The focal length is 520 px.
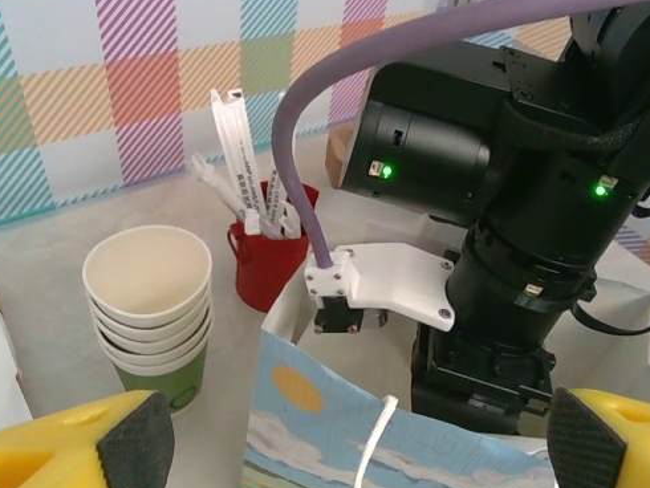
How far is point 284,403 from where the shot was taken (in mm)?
275

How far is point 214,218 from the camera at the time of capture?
0.676 m

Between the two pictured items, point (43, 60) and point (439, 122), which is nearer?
point (439, 122)

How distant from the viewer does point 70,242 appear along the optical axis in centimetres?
61.7

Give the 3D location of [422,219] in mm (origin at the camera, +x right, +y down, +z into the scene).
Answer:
(60, -15, 319)

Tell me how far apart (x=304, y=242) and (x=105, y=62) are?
0.318m

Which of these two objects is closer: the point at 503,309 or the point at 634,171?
the point at 634,171

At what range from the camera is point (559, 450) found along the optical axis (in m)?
0.089

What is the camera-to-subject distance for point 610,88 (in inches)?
6.48

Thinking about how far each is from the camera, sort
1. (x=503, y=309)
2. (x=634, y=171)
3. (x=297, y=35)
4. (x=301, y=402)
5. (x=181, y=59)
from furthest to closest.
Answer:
(x=297, y=35)
(x=181, y=59)
(x=301, y=402)
(x=503, y=309)
(x=634, y=171)

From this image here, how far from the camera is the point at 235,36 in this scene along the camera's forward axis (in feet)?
2.210

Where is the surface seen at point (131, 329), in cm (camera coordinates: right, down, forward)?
(-13.1, 5.8, 36.5)

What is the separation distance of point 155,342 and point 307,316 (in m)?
0.128

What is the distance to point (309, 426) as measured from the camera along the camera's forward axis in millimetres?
278

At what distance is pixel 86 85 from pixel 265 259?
0.299 m

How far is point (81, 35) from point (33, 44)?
47 mm

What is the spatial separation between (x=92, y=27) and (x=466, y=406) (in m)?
0.541

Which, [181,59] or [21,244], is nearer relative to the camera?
[21,244]

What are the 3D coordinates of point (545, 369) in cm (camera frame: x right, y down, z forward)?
(10.8, 6.1, 25.1)

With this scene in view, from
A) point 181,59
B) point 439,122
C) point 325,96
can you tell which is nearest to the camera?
point 439,122

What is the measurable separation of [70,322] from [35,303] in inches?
1.86

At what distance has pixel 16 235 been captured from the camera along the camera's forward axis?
2.011 feet

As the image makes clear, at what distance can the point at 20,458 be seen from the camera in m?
0.073
